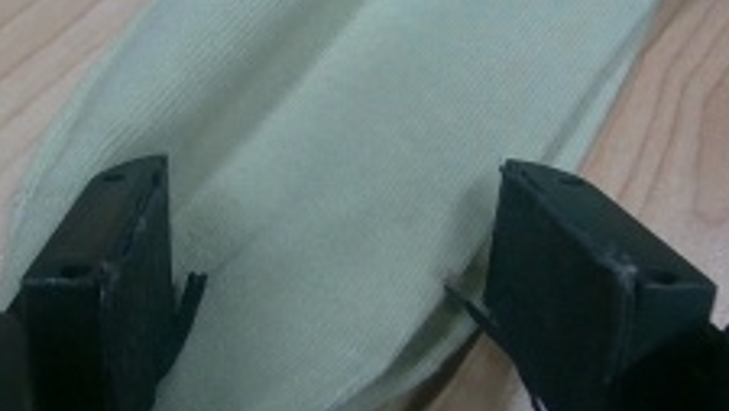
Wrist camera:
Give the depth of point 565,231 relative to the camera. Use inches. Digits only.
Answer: 3.1
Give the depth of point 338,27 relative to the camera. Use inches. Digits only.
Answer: 4.4
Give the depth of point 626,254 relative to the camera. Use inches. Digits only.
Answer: 2.9
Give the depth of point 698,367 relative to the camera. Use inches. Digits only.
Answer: 2.9
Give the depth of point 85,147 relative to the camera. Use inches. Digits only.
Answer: 3.7
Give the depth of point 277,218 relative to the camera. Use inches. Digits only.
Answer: 3.8
